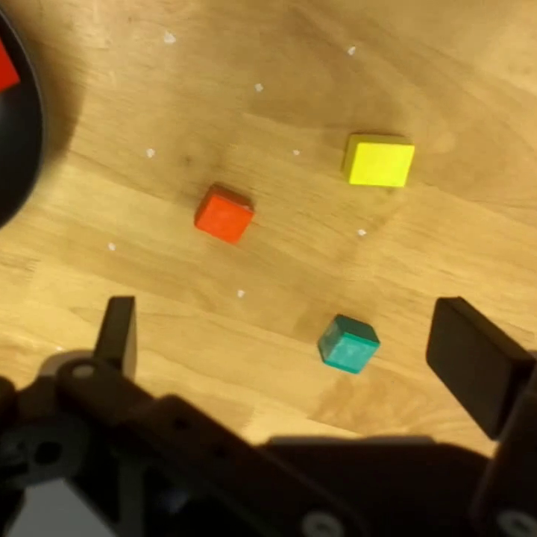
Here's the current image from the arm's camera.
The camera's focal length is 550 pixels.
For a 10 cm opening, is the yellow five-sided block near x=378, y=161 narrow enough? yes
